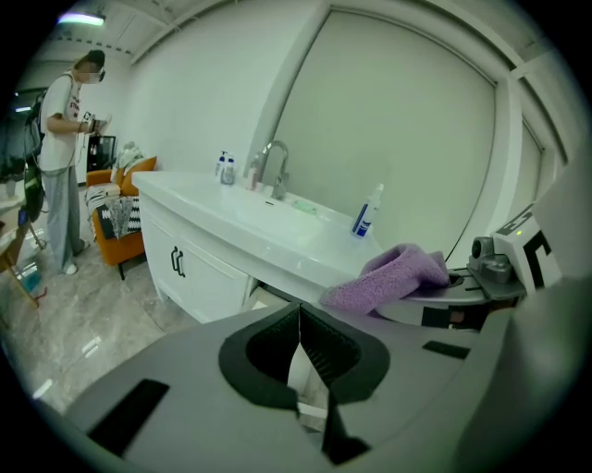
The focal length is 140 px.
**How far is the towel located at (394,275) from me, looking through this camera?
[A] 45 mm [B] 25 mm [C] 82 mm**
C

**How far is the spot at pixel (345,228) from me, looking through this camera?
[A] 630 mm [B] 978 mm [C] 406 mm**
A

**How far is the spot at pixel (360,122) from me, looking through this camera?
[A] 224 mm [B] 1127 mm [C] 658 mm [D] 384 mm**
C

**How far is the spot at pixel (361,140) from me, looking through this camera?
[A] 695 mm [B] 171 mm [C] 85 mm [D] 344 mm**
A

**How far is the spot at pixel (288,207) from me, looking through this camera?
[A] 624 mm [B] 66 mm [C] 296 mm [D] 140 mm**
A

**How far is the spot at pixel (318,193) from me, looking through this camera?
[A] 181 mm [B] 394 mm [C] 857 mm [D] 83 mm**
C

